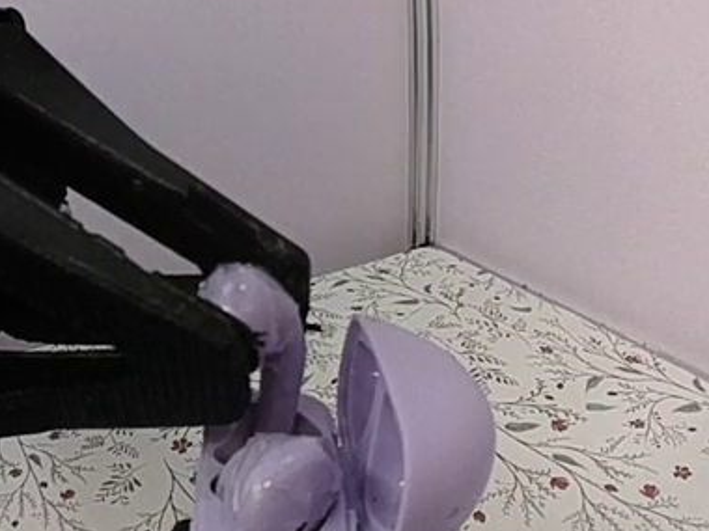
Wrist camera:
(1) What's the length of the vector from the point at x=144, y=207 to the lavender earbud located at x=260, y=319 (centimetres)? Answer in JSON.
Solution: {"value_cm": 2.6}
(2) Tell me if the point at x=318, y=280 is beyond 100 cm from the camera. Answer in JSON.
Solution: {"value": false}
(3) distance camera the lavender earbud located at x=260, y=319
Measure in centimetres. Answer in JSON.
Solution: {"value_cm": 8.1}
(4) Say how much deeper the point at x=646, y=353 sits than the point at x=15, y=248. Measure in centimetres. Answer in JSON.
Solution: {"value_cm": 55.7}
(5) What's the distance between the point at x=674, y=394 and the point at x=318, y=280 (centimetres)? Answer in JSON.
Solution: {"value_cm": 44.6}
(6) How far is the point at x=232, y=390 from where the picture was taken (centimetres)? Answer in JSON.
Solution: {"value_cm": 7.7}
